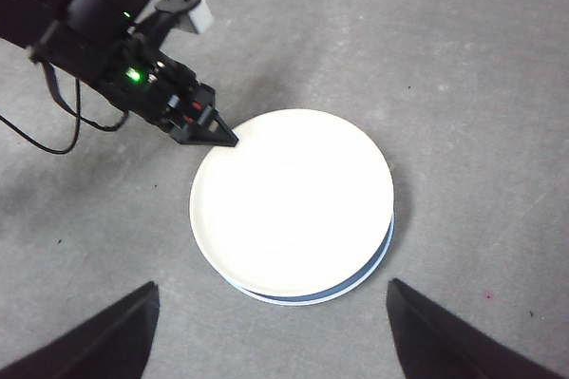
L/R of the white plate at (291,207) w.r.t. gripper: Right.
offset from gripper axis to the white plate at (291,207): Right by 2 cm, then down by 10 cm.
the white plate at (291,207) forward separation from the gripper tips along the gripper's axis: 29 cm.
